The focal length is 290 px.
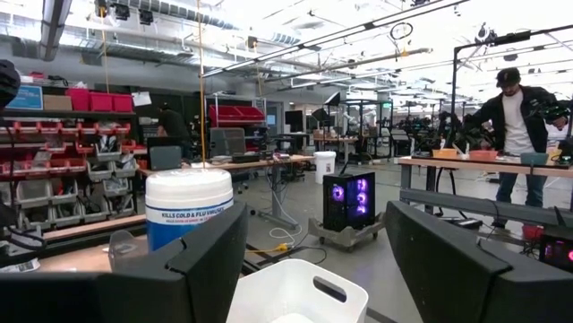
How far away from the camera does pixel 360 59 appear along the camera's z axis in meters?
5.273

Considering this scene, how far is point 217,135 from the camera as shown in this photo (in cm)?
296.4

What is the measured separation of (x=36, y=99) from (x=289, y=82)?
13.026ft

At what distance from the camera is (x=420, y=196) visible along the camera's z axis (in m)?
2.042

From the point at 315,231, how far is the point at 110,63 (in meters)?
4.362

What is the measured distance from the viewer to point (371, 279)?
187.3 centimetres

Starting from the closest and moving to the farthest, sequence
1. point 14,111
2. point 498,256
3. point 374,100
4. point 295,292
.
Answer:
point 498,256, point 295,292, point 14,111, point 374,100

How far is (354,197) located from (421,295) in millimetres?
2220

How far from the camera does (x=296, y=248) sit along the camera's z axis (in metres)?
2.365

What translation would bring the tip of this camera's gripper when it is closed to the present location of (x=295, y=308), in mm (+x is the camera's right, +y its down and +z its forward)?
(0, 177, 278)

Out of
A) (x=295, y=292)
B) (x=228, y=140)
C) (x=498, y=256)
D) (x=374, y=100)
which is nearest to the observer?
(x=498, y=256)

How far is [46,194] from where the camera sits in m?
2.102

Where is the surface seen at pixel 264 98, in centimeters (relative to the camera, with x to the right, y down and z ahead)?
(-41.1, -116.1, 523.7)

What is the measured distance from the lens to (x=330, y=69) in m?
5.285

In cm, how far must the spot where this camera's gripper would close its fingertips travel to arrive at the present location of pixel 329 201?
223.7

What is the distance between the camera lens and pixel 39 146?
209.7 cm

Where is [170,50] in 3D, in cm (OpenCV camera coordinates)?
(-183.0, -175.0, 451.2)

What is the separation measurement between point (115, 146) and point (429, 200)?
239.5 centimetres

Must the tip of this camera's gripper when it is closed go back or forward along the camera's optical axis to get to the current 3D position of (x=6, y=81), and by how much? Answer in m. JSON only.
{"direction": "forward", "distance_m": 0.491}

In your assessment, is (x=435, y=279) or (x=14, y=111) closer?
(x=435, y=279)

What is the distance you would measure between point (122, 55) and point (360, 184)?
4.400m

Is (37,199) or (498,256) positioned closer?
(498,256)

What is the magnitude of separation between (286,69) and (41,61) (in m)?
3.818

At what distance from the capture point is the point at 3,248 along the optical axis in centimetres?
60.1

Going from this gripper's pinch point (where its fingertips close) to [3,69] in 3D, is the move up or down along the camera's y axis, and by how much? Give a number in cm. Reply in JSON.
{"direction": "up", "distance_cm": 21.3}

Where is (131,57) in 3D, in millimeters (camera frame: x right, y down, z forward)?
(-2519, -1686, 4633)

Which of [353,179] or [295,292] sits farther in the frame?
[353,179]
